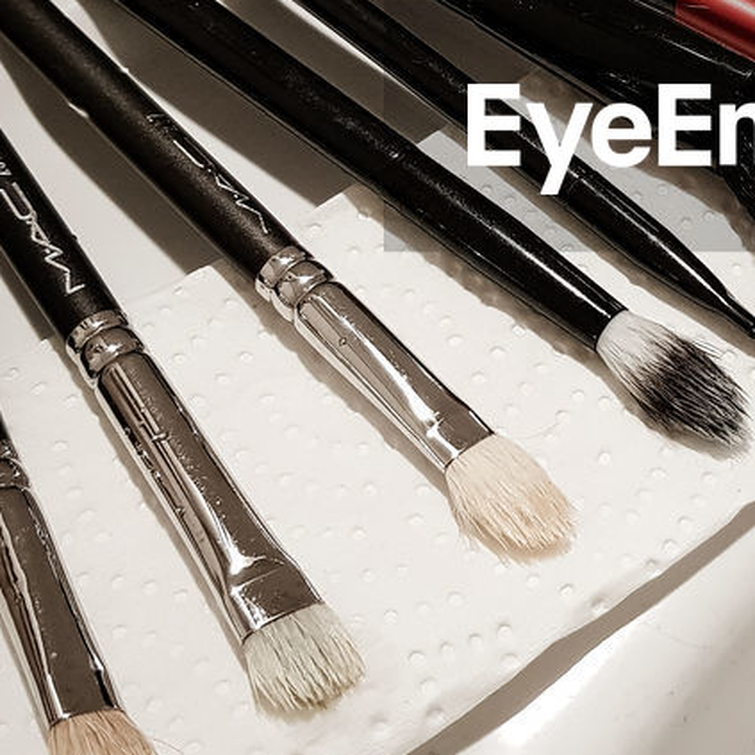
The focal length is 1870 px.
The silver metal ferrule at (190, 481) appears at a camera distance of 20 centimetres.
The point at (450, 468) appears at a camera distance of 21 centimetres.
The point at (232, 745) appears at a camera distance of 19 centimetres.
